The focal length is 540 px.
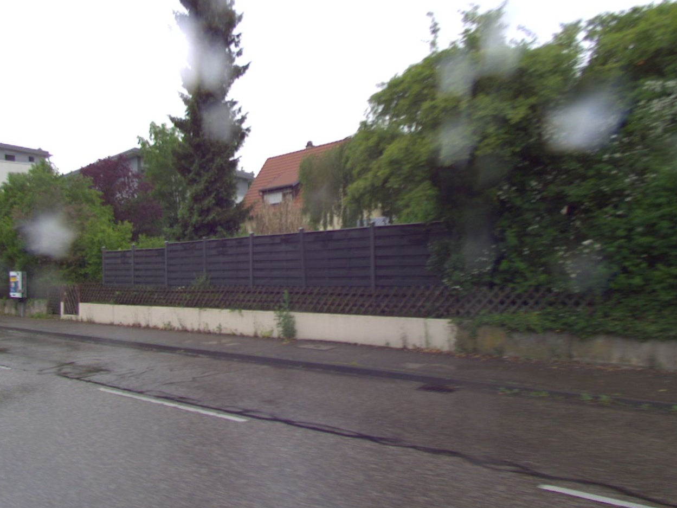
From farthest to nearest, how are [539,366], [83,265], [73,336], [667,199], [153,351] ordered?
[83,265], [73,336], [153,351], [539,366], [667,199]

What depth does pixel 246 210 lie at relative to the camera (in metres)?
18.8

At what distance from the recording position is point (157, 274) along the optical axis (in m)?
16.6

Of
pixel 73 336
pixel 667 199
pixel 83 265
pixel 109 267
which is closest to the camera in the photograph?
pixel 667 199

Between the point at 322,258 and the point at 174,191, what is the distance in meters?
28.4

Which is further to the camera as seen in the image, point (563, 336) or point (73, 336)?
point (73, 336)

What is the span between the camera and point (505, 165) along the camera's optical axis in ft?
31.1

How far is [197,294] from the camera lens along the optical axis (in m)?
14.2

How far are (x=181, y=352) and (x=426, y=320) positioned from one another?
520 cm

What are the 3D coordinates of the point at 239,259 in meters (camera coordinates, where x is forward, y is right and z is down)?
(14.36, -2.66, 0.14)

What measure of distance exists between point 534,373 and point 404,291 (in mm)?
2660

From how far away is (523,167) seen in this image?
9613 millimetres

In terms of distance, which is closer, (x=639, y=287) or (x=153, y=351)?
(x=639, y=287)

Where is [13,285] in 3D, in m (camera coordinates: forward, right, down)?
(23.77, -15.23, 1.45)

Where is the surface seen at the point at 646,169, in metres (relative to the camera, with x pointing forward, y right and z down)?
(9.24, 4.81, -1.27)

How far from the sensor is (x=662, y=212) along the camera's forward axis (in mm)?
8071

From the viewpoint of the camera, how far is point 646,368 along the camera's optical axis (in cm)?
834

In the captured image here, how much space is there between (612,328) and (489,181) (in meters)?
3.40

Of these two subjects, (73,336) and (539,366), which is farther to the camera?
(73,336)

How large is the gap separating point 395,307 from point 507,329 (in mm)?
2162

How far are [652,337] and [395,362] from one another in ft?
12.4

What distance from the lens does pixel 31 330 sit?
16.3m

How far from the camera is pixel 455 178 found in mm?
9929
